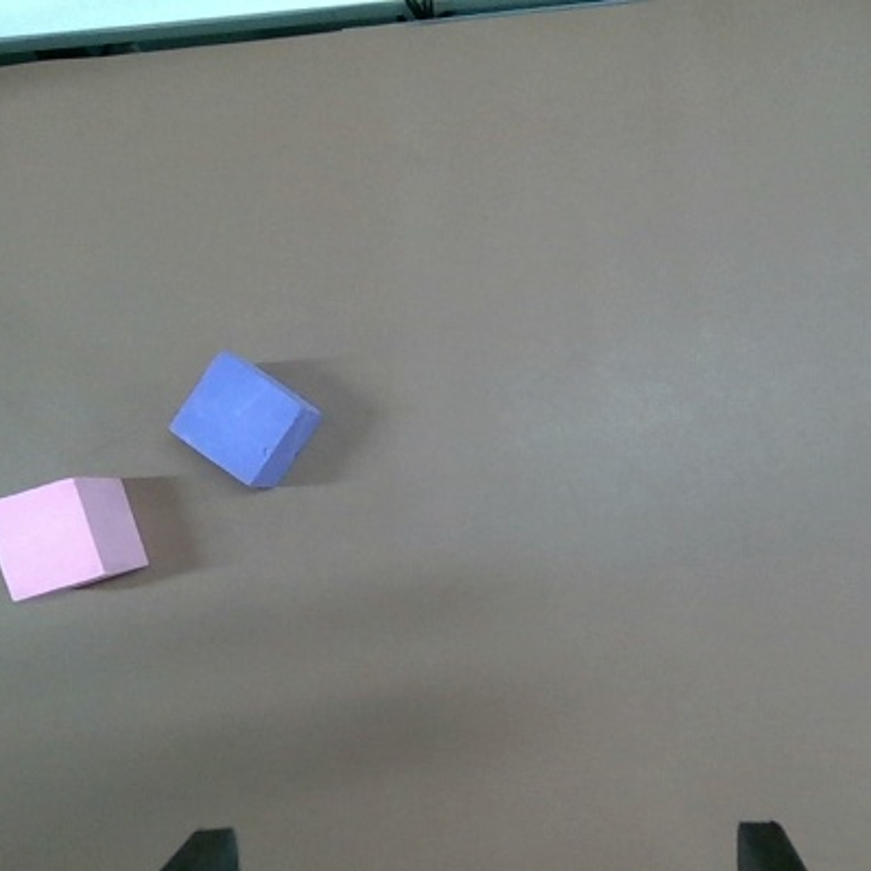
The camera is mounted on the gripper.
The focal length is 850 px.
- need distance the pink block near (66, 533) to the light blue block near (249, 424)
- 12.8cm
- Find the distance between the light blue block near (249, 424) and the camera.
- 50.2cm
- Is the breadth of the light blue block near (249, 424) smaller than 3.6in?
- Yes
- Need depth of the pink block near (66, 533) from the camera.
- 50.1cm
